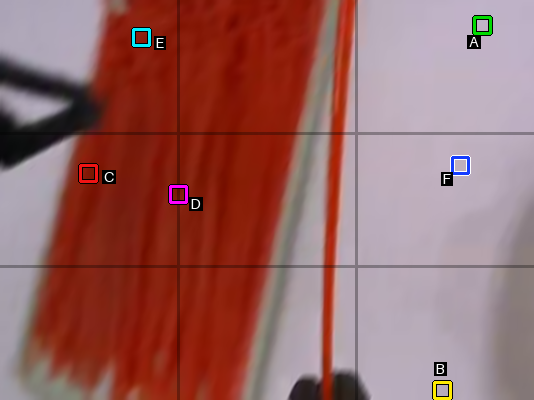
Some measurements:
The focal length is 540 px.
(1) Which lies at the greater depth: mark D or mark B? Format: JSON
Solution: {"estimate": "mark D"}
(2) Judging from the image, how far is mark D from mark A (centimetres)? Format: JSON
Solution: {"estimate_cm": 24.0}
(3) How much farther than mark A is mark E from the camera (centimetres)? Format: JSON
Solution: {"estimate_cm": 18.5}
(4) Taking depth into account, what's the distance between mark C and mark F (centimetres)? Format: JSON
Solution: {"estimate_cm": 33.1}
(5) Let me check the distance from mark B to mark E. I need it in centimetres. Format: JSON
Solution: {"estimate_cm": 37.8}
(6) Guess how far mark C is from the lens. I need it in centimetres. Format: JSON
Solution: {"estimate_cm": 49.0}
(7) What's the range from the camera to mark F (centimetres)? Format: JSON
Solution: {"estimate_cm": 28.9}
